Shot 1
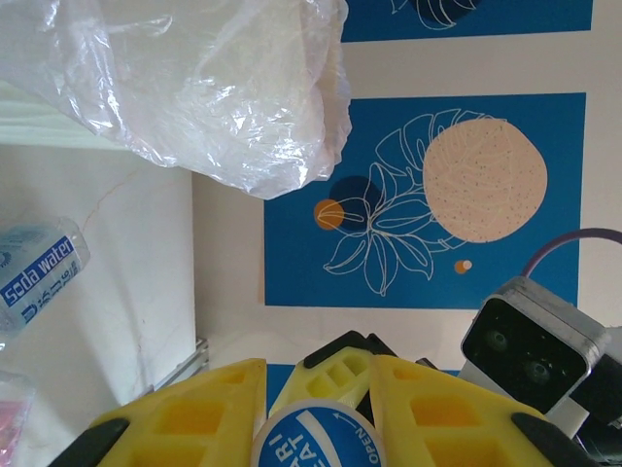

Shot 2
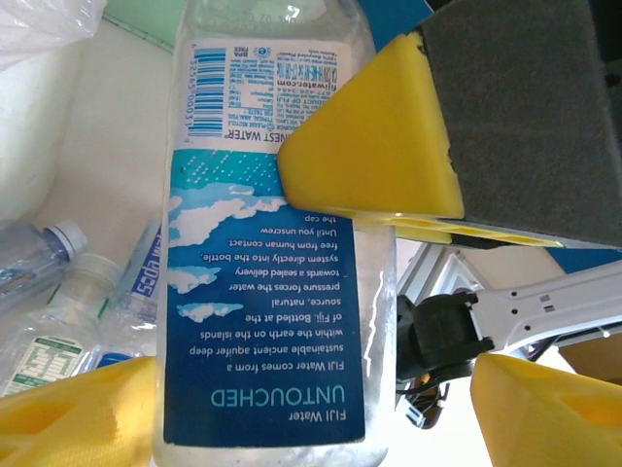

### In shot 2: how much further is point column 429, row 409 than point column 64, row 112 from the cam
approximately 24.5 cm

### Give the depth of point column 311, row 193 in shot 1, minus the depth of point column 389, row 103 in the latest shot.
70.5 cm

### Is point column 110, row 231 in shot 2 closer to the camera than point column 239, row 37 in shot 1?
no

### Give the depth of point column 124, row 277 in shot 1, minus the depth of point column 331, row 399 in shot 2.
44.1 cm

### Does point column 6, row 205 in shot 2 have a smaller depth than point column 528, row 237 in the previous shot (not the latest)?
yes

